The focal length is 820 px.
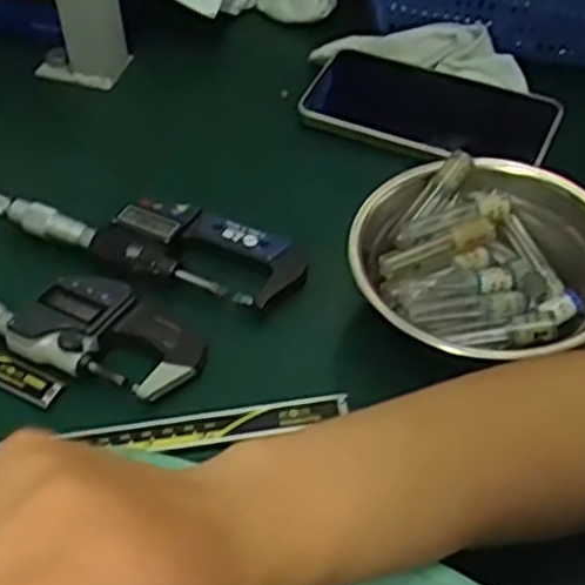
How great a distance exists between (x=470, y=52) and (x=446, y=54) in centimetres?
1.6

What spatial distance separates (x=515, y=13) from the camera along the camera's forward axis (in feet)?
1.79

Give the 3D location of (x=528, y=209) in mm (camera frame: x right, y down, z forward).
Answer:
(125, -44, 443)

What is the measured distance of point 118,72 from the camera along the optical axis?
0.58 m

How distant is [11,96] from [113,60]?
94mm

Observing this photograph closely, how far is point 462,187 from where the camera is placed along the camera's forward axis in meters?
0.44

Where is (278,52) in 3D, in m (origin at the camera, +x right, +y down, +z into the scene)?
(-0.010, -0.172, 0.598)

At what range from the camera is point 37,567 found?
14.8cm

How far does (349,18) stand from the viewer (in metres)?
0.60

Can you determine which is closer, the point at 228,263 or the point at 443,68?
the point at 228,263

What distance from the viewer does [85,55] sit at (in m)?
0.56

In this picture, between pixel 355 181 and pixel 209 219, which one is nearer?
pixel 209 219

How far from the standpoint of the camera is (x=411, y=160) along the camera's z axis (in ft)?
1.71

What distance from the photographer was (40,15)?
0.59 meters

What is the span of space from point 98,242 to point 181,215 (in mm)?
48

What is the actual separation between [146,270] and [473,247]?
0.560 ft

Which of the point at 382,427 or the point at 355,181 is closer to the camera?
the point at 382,427

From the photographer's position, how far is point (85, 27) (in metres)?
0.55

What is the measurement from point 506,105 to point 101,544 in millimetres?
469

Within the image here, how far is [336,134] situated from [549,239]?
0.525ft

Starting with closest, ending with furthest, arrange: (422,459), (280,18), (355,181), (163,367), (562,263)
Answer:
(422,459) < (163,367) < (562,263) < (355,181) < (280,18)

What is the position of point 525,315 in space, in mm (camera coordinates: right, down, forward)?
(106, 11, 379)

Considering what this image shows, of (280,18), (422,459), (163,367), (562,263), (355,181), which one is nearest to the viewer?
(422,459)
